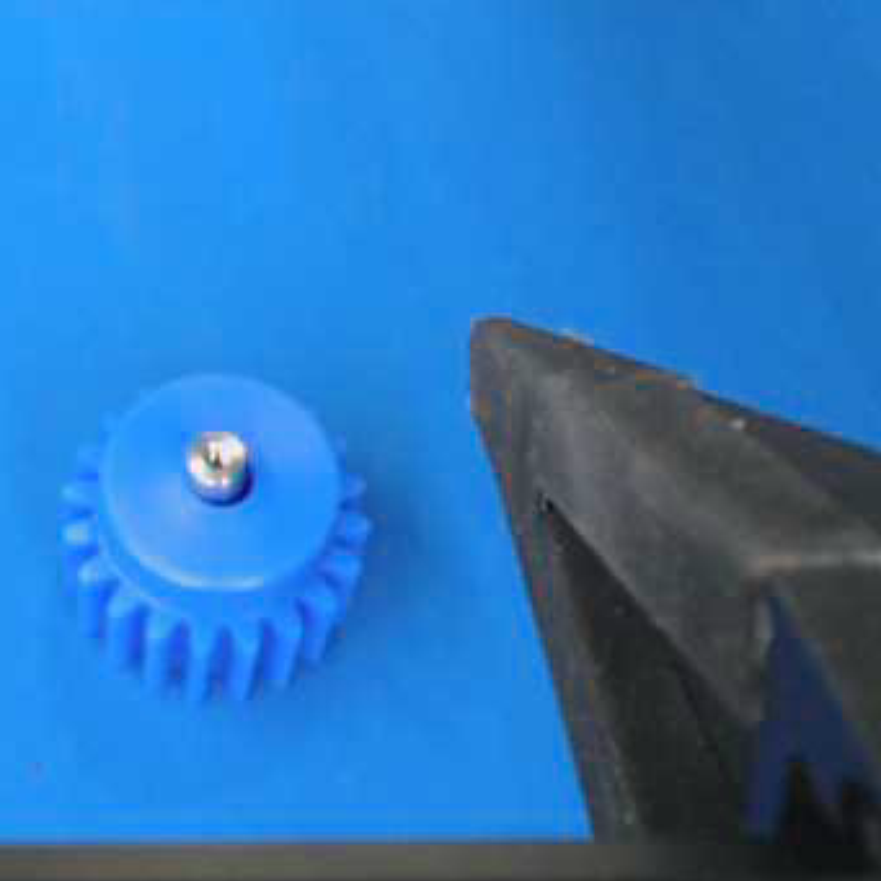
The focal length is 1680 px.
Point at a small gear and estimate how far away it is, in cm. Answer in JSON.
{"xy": [213, 530], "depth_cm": 33.3}
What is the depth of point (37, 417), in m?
0.386
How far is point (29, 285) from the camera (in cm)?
40.6
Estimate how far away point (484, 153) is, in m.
0.438
